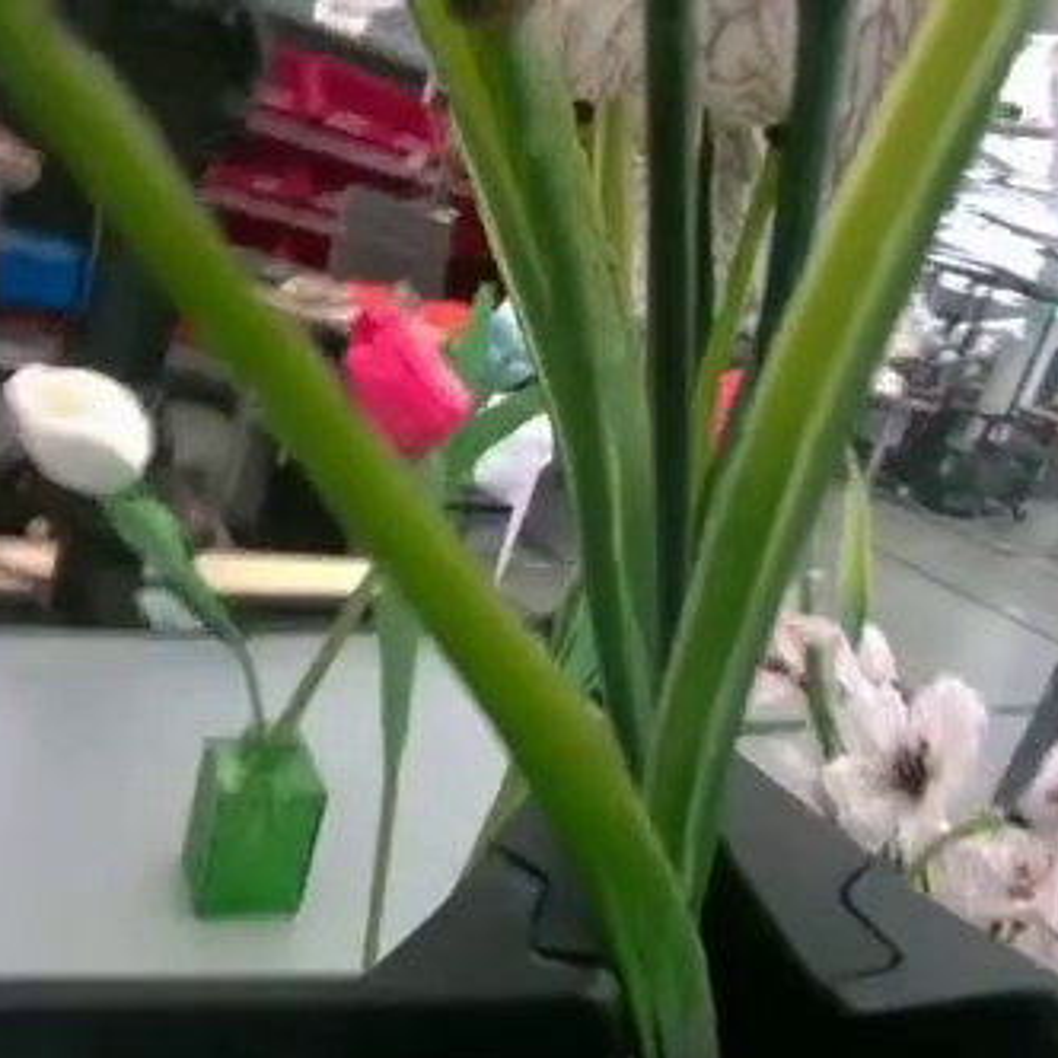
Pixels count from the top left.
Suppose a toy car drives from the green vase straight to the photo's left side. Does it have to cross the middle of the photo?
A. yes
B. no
B.

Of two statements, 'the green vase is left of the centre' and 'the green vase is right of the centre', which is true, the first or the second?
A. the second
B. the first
B.

